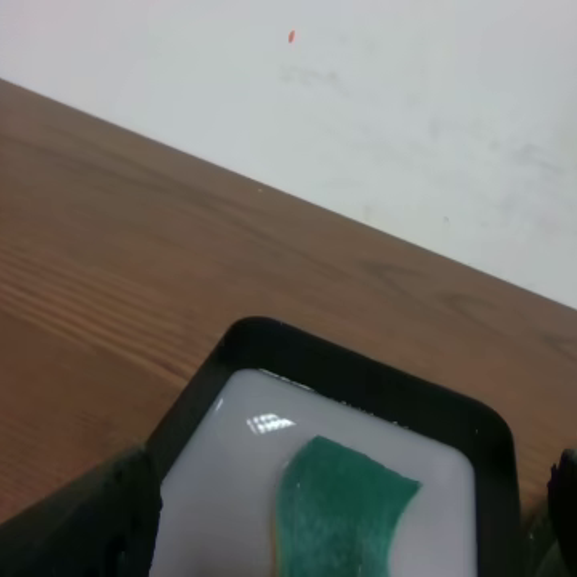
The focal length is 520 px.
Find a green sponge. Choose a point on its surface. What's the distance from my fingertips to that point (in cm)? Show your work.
Where the fingertips would meet: at (351, 474), depth ≈ 9.5 cm
Green sponge: at (343, 497), depth ≈ 25.3 cm
Ahead = object depth − fingertip depth = 25.3 − 9.5 = 15.8 cm
Right of the fingertips ≈ -0.5 cm
Down from the fingertips ≈ 6.7 cm
Distance = √(ahead² + right² + down²) = √(15.8² + (-0.5)² + 6.7²) = 17.2 cm
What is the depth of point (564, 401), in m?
0.448
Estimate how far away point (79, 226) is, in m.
0.427
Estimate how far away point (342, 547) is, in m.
0.233
